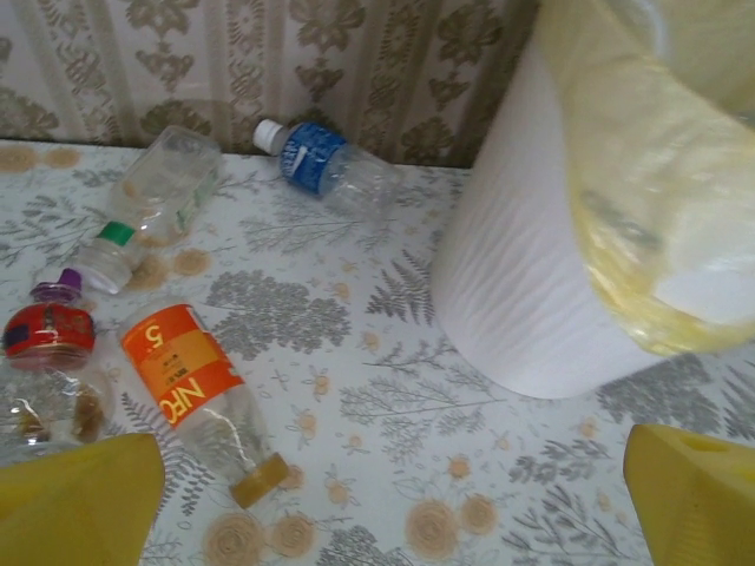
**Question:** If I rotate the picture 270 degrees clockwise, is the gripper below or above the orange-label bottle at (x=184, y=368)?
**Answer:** above

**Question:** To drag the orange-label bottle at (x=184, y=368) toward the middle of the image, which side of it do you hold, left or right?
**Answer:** right

